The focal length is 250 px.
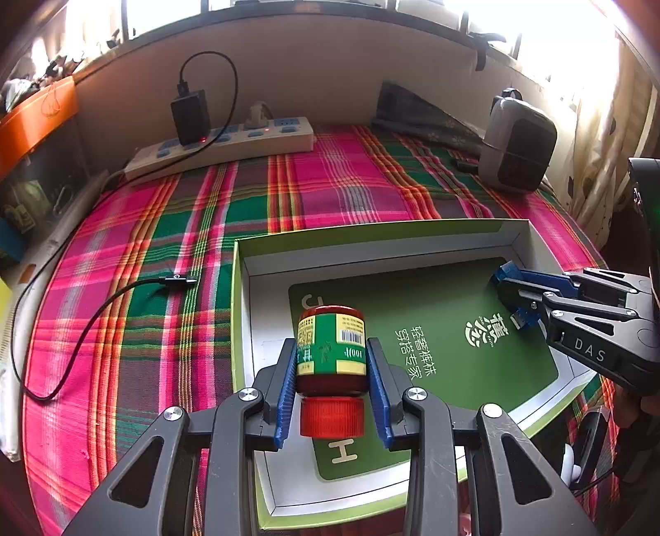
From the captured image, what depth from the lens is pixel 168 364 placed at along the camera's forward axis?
0.414 ft

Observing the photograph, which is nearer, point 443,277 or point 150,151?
point 443,277

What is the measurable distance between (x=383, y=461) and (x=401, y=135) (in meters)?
0.415

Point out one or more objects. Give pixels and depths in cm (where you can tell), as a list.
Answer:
- white power strip (223, 148): 25.3 cm
- green card (437, 313): 15.5 cm
- black cable (91, 324)
- black charger (190, 115): 22.4 cm
- open white box (248, 313)
- small red bottle (332, 351): 9.6 cm

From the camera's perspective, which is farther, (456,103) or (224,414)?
(456,103)

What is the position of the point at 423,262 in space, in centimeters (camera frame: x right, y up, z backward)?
(6.9, 1.4, -17.7)

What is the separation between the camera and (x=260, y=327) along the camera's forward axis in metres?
0.144

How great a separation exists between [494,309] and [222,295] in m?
0.193

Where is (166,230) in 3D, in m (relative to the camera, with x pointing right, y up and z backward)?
(-0.147, 0.046, -0.194)

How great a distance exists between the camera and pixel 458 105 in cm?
33.6

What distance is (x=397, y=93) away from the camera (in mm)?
308

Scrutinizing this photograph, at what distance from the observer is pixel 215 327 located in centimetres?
14.3

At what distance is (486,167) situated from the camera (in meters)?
0.258

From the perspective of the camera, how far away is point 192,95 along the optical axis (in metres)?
0.207

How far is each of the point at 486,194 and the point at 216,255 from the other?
31.2cm

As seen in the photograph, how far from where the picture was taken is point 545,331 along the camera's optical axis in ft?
0.488

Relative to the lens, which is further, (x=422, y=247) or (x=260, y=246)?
(x=422, y=247)

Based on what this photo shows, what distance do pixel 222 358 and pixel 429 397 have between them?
11.1cm
